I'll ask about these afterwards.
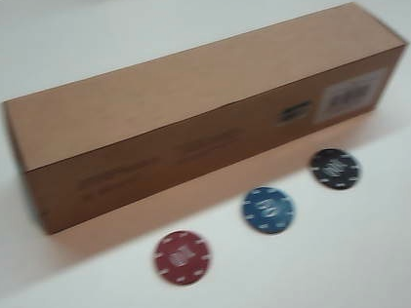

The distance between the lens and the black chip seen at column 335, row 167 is 35.2 centimeters.
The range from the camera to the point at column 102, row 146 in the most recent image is 26.6 centimeters.
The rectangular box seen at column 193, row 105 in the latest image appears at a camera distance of 29.3 centimeters.
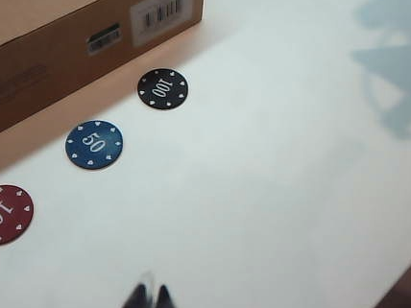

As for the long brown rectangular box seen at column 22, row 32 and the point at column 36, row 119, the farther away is the point at column 36, row 119.
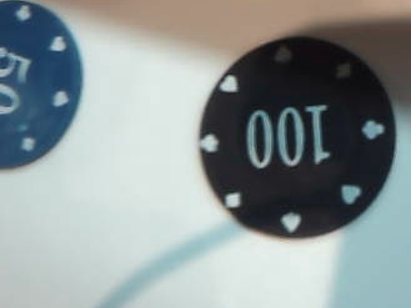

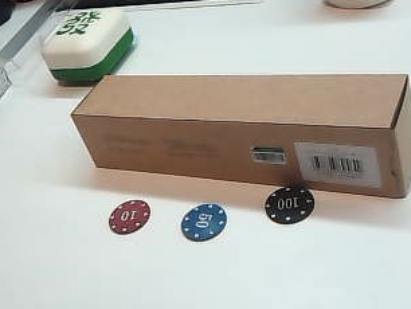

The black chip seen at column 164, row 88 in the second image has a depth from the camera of 32.9 centimeters.
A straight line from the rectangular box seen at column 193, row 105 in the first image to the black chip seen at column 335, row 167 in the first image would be 13.2 centimeters long.
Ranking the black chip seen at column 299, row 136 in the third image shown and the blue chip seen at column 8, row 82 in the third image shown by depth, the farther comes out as the blue chip.
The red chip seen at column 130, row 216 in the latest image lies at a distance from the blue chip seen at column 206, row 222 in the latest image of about 7.4 centimeters.
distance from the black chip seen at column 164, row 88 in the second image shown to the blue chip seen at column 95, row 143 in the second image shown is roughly 6.9 centimeters
